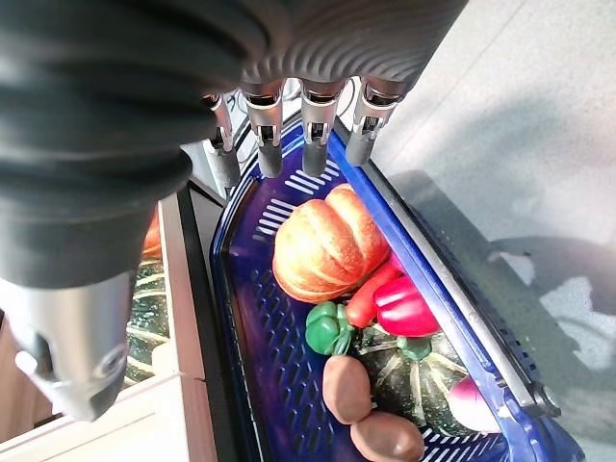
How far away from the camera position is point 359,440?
416 mm

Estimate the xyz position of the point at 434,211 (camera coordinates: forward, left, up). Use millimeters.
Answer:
(620, -288, 68)

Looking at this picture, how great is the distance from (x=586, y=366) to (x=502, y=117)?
0.435m

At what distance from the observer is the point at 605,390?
454 mm

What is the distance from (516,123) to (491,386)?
1.678 feet

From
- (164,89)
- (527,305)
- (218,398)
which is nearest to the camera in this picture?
(164,89)

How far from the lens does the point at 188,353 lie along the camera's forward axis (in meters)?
0.370

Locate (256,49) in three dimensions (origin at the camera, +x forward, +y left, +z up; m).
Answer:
(0.063, 0.008, 0.040)

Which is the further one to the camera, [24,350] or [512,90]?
[512,90]

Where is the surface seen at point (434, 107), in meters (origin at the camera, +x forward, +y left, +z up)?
(0.616, -0.286, 0.278)

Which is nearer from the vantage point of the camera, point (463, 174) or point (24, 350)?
point (24, 350)

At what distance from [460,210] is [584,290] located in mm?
226

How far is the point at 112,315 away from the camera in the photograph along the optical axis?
0.065 m

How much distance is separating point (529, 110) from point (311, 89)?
0.596 m

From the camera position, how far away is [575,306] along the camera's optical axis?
0.488 meters

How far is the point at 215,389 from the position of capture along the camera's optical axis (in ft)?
1.210

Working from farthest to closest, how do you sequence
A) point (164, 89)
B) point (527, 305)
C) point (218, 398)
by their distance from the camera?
point (527, 305) → point (218, 398) → point (164, 89)

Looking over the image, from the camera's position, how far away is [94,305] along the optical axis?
60 mm

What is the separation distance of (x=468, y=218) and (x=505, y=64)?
0.916 ft

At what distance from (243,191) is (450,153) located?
16.38 inches

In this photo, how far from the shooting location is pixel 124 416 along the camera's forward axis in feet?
1.246

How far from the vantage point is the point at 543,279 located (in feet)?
1.686

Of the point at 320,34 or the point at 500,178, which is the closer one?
the point at 320,34
